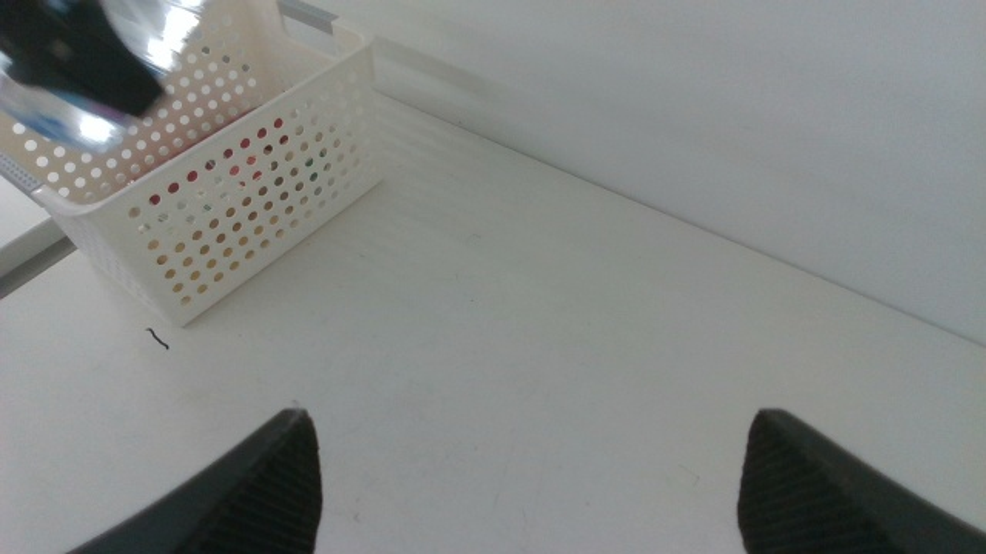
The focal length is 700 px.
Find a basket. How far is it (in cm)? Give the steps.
Location: (182, 220)
Opposite edges: (71, 239), (358, 32)
Size in the image = √((358 - 71)² + (239 - 32)²) = 354 px
Actual size ≈ 26.6 cm
Depth = focal length × actual size / size in the image = 700 × 26.6 / 354 = 52.6 cm
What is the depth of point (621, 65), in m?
0.552
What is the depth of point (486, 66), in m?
0.650
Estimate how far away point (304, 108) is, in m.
0.535
